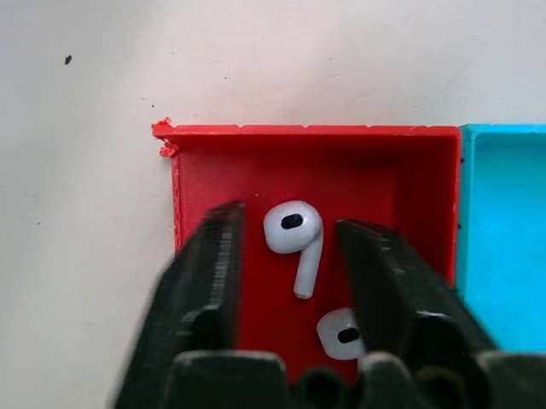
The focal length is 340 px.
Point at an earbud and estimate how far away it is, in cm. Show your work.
Location: (293, 225)
Edges: (279, 204), (317, 272)
Apparent span = sqrt((317 - 279)**2 + (272 - 204)**2) = 78 px
Physical span ~ 2.5 cm
Distance = focal length * physical span / apparent span = 340 * 2.5 / 78 = 10.9 cm
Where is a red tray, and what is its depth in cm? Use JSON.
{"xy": [391, 176], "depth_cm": 11.1}
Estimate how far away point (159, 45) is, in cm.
10.7
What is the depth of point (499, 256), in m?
0.110
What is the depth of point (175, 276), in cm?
6.7
